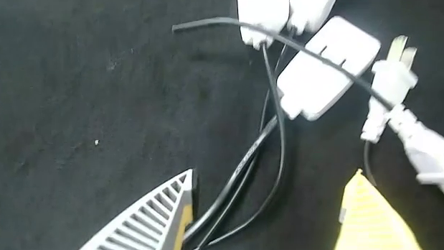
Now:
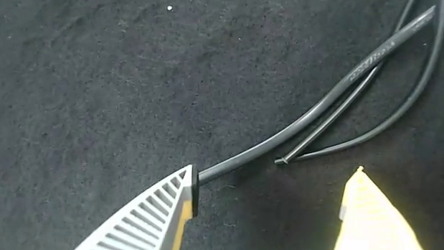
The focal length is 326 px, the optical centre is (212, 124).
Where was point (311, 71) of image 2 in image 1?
[207, 173]
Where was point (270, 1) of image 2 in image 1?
[169, 126]
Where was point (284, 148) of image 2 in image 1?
[198, 238]
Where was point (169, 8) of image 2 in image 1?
[96, 143]
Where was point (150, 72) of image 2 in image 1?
[86, 196]
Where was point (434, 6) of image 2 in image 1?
[275, 115]
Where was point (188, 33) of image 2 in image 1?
[112, 160]
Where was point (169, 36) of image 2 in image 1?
[98, 165]
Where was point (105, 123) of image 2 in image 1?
[53, 247]
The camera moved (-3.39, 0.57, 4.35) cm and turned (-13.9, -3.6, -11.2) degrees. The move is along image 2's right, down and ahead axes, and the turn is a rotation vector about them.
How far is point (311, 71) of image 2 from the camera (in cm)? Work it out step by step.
In image 1: (207, 173)
Lens distortion: small
With the camera's turn undone = (207, 173) rotated by (13.9, 3.6, 11.2) degrees = (226, 94)
Disparity in x = 226 - 311 = -85 px
Pixels from centre = 226 - 212 = 14 px
Depth = (focal length * move right - pixels from centre * move ahead) / disparity = (326 * (-3.39) - 14 * 4.35) / (-85) = (-1105.14 - 60.9) / (-85) = -1166.04 / (-85) = 13.7 cm
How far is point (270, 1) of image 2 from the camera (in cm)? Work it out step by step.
In image 1: (169, 126)
Lens distortion: small
With the camera's turn undone = (169, 126) rotated by (13.9, 3.6, 11.2) degrees = (197, 39)
Disparity in x = 197 - 270 = -73 px
Pixels from centre = 197 - 212 = -15 px
Depth = (focal length * move right - pixels from centre * move ahead) / disparity = (326 * (-3.39) - (-15) * 4.35) / (-73) = (-1105.14 - (-65.25)) / (-73) = -1039.89 / (-73) = 14.2 cm
